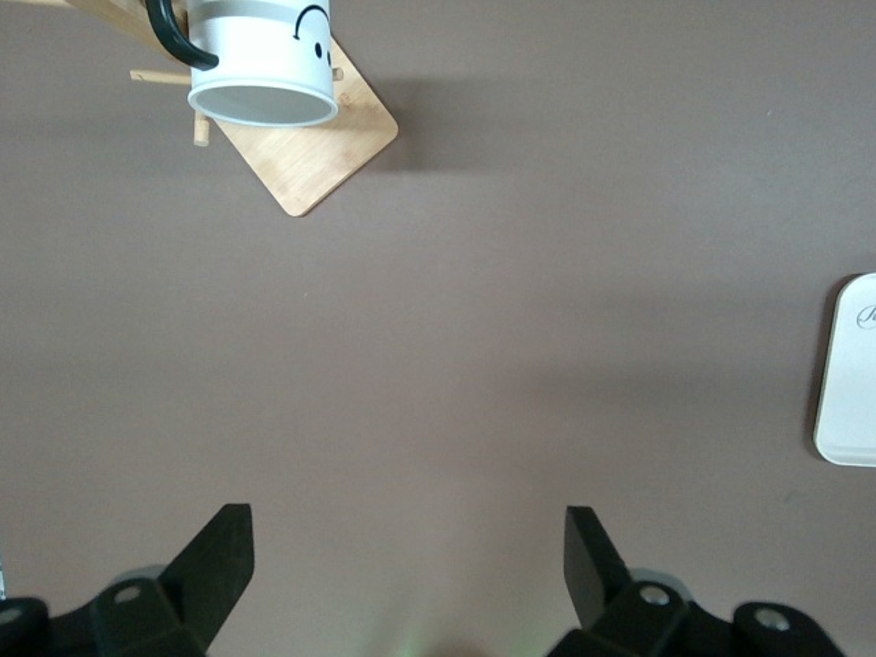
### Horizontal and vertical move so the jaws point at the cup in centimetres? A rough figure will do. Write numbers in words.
ten centimetres left, then twenty-one centimetres up

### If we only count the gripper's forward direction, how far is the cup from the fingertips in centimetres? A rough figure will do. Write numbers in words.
sixteen centimetres

